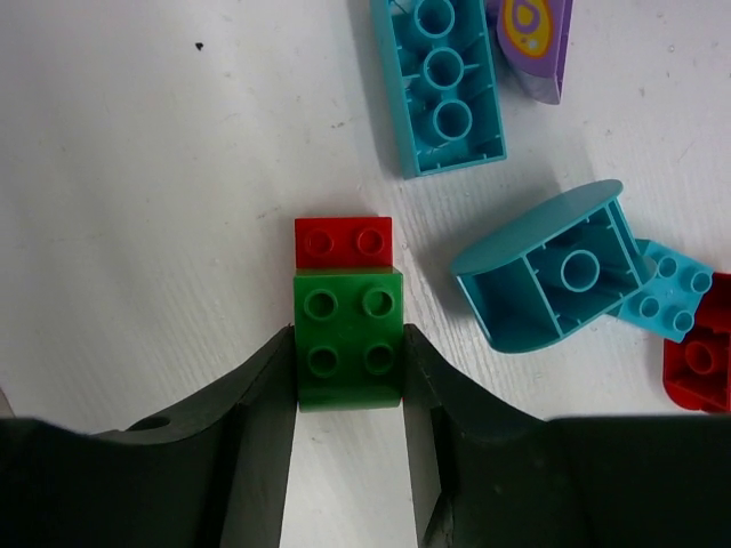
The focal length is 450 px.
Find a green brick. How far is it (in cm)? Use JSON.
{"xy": [348, 311], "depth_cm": 13.1}
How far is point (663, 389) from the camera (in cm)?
19.6
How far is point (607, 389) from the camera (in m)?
0.192
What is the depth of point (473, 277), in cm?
15.3
